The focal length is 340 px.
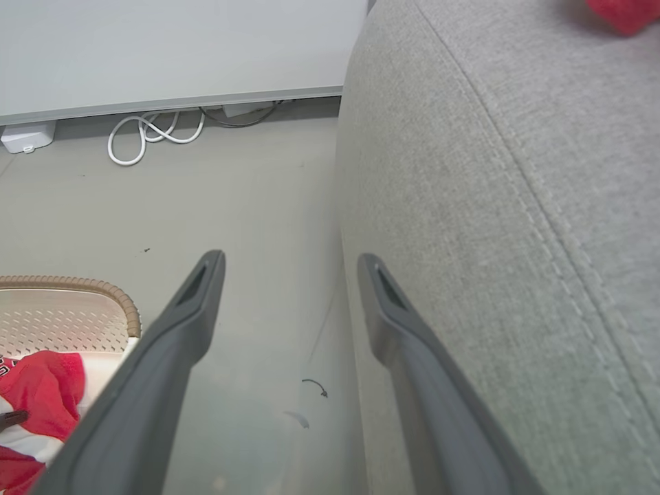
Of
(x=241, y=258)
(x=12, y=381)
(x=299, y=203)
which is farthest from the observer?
(x=299, y=203)

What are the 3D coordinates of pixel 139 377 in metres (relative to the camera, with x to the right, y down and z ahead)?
(-0.037, 0.026, 0.062)

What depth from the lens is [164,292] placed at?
1.480 ft

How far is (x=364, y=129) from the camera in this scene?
255mm

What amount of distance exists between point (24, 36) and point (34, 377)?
536 mm

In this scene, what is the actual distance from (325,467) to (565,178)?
1.145ft

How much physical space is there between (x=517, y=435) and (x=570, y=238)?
6.2 centimetres

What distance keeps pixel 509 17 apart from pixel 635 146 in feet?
0.356

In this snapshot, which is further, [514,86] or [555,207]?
[514,86]

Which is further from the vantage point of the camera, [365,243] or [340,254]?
[340,254]

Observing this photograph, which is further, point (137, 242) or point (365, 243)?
point (137, 242)

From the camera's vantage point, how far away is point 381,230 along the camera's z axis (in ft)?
0.668

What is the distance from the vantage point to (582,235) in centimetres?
10.9

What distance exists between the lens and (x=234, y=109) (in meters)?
0.680

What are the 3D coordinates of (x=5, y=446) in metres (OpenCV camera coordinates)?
(-0.302, 0.188, 0.268)

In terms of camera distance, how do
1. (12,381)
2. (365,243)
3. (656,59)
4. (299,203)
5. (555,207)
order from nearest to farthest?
(555,207)
(656,59)
(365,243)
(12,381)
(299,203)

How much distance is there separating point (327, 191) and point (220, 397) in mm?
361

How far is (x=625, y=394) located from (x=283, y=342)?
37.0 cm

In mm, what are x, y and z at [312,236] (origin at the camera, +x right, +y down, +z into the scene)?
(-29, -18, 524)

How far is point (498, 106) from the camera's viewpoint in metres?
0.149

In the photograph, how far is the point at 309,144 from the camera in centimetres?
65.4

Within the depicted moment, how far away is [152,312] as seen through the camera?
0.432 meters

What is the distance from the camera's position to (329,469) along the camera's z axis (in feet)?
1.132
